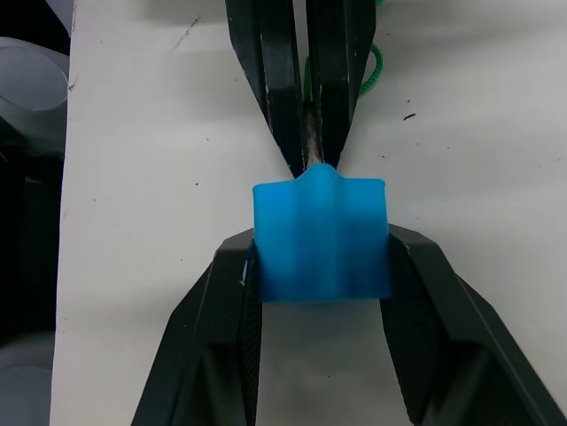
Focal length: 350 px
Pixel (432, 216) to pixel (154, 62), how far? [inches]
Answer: I get 4 in.
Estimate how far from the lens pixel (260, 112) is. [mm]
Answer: Around 108 mm.
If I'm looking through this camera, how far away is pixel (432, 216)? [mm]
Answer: Roughly 97 mm.
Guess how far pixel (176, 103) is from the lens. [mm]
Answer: Maybe 113 mm.
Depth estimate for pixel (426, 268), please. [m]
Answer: The depth is 0.07 m.
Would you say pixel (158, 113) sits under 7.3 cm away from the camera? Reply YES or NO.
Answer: NO.
